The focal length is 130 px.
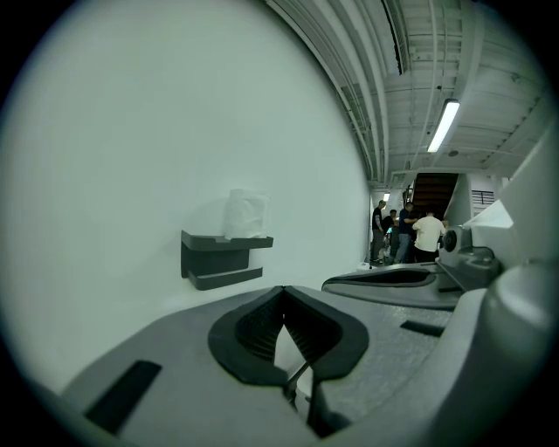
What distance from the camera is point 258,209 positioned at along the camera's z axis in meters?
0.248

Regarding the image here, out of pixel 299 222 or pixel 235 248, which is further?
pixel 299 222

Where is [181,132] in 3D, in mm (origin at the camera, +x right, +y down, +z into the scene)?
(-198, -181, 195)

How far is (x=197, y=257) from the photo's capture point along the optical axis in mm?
240

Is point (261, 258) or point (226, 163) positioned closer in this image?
point (226, 163)

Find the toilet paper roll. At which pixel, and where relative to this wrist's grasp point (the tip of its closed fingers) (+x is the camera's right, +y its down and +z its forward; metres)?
(245,214), offset (-0.073, -0.069, 0.133)

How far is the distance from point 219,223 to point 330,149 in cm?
90.5

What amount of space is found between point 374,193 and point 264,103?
5088 millimetres

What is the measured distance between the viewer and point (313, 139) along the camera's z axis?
626 millimetres

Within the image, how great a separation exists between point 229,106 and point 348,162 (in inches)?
56.06

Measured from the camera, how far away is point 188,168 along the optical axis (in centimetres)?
22.0

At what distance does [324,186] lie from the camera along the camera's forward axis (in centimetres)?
74.1

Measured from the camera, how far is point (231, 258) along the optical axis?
0.305 meters

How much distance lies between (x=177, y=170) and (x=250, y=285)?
340mm

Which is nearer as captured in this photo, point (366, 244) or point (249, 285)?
point (249, 285)

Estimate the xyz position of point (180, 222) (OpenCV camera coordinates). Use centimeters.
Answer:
(-19.3, -0.1, 21.9)

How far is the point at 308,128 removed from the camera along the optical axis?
23.07 inches

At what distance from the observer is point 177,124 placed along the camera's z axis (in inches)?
7.28
